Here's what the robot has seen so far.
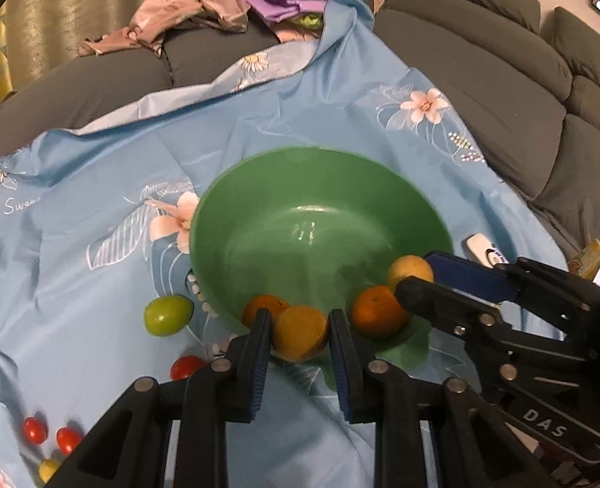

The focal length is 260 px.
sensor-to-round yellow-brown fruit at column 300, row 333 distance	0.102 m
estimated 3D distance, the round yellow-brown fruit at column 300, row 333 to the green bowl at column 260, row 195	0.174 m
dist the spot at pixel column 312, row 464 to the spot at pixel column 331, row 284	0.158 m
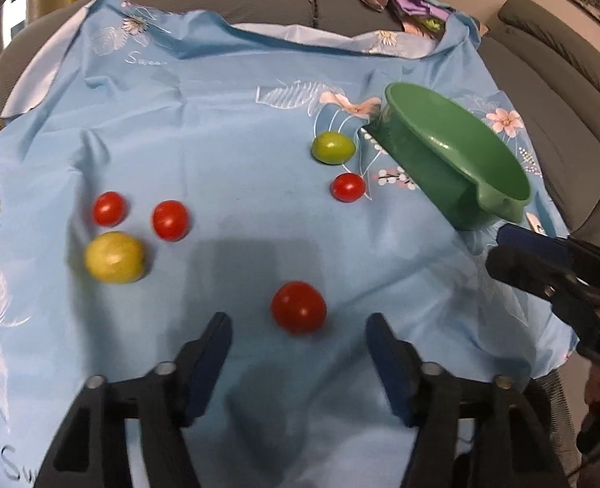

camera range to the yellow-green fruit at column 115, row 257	0.128 m
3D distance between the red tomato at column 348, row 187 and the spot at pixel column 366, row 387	0.156 m
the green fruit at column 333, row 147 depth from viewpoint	0.234 m
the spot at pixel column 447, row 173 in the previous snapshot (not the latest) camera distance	0.408 m
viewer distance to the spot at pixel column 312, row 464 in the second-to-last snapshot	0.120 m
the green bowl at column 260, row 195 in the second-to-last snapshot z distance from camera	0.250 m
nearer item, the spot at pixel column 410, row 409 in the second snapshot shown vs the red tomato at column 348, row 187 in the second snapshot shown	the spot at pixel column 410, row 409 in the second snapshot shown
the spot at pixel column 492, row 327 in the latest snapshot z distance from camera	0.174 m
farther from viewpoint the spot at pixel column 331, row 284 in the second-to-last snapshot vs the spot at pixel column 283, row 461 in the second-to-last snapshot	the spot at pixel column 331, row 284 in the second-to-last snapshot
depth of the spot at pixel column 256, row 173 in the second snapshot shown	0.225 m
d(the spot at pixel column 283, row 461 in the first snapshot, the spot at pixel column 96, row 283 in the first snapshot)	0.233 m
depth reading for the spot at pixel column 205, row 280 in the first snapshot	0.154 m
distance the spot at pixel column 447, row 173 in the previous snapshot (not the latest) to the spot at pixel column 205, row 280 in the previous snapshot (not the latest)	0.441 m
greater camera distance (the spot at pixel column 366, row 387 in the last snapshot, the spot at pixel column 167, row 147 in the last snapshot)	the spot at pixel column 167, row 147 in the last snapshot
